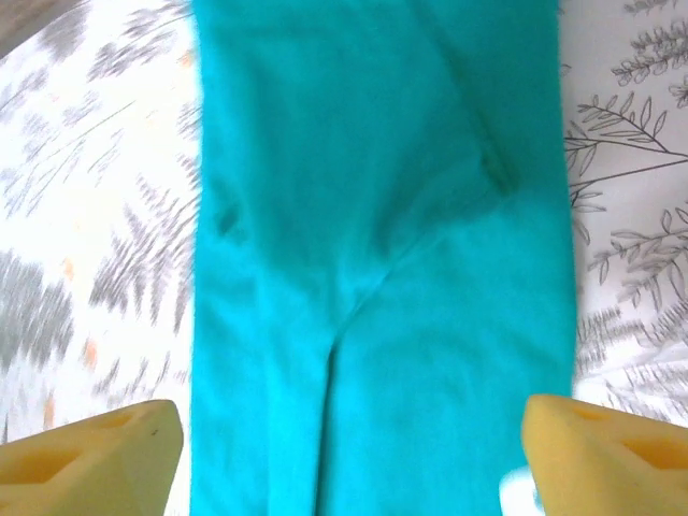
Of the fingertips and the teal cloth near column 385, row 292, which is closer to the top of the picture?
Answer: the teal cloth near column 385, row 292
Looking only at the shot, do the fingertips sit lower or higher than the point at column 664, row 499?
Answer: higher
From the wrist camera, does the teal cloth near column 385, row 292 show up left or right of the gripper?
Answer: right
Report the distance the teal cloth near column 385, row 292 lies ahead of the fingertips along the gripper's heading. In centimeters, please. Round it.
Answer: 6
